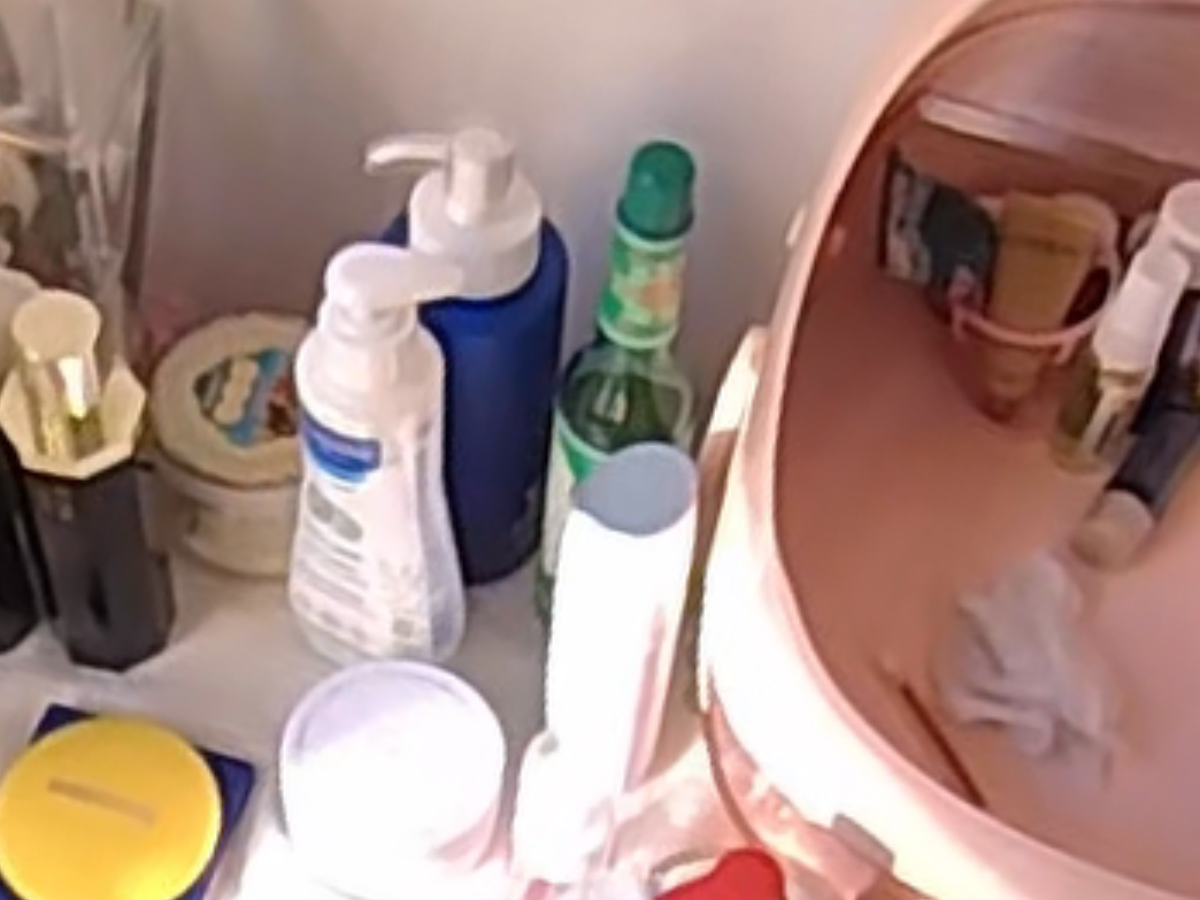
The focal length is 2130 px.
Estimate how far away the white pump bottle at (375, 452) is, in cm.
71.7
